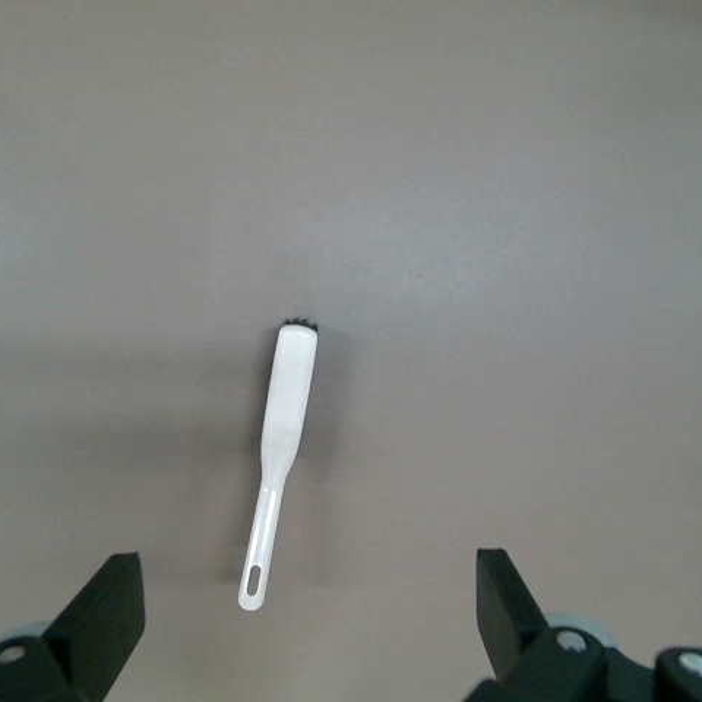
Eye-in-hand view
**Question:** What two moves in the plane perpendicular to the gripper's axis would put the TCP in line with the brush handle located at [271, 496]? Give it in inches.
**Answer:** It's 2.4 inches to the left and 4.9 inches down.

